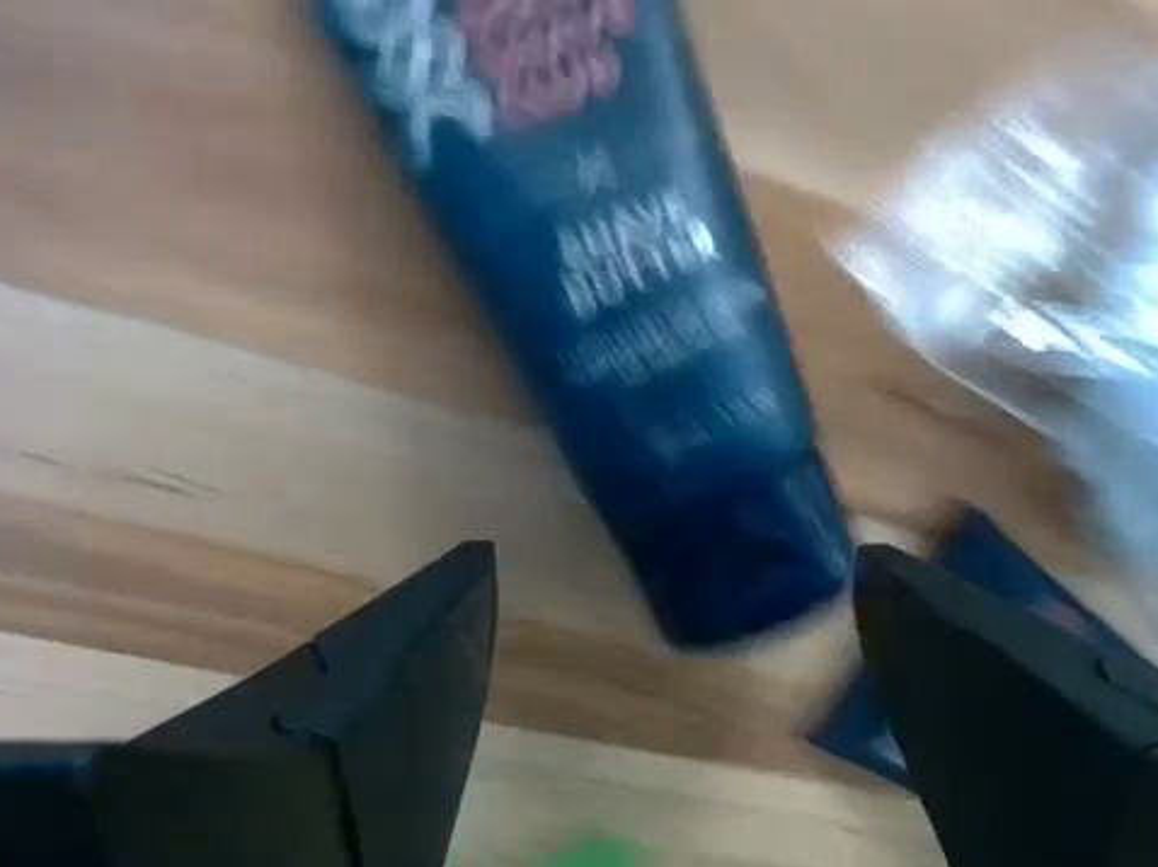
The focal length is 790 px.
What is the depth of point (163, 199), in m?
0.096
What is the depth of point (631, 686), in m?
0.123
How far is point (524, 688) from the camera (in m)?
0.118
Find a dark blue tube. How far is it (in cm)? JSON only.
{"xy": [539, 98], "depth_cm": 8.7}
